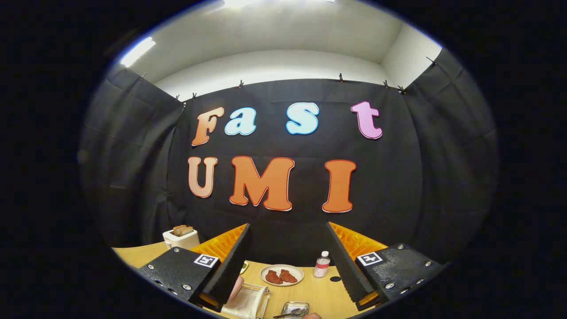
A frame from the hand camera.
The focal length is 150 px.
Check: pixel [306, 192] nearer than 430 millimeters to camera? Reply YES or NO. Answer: NO.
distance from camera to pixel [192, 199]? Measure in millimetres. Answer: ~807 millimeters.
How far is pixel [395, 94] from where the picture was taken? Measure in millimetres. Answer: ~719 millimeters.
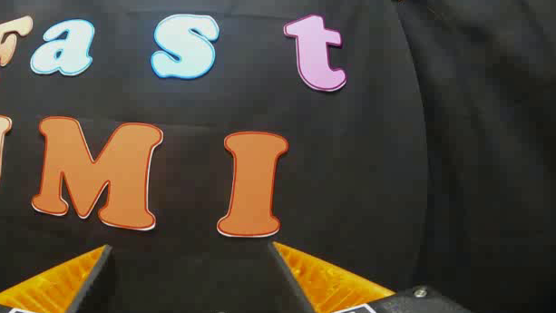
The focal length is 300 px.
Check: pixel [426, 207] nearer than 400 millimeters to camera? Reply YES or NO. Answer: NO.
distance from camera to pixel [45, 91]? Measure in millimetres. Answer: ~634 millimeters.
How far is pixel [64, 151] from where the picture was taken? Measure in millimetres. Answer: ~615 millimeters.
